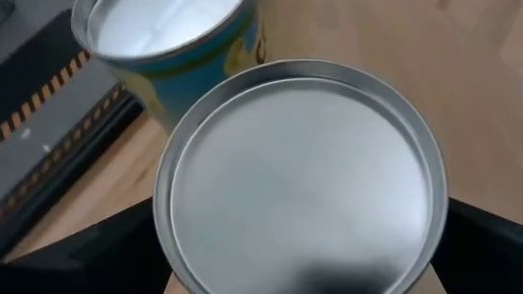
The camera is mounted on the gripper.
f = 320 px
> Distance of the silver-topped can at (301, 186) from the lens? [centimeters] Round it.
The depth is 9 cm.
